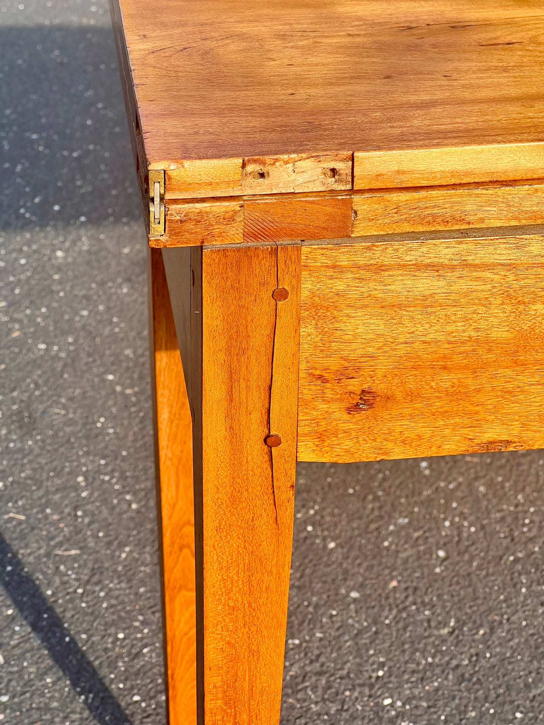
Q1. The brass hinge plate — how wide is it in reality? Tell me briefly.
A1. Something like 0.8 cm.

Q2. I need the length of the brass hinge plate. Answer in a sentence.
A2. It measures roughly 3.7 cm.

